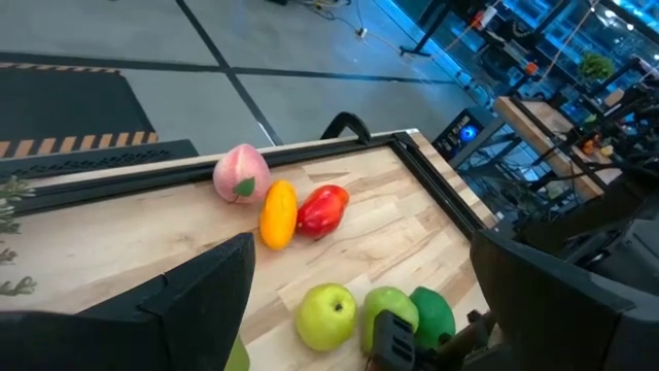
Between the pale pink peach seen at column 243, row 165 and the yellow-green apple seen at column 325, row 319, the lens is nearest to the yellow-green apple.
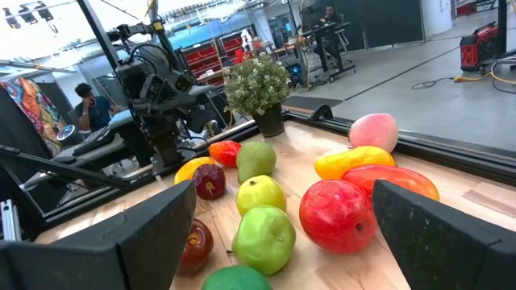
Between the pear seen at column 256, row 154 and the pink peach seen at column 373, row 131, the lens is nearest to the pink peach.
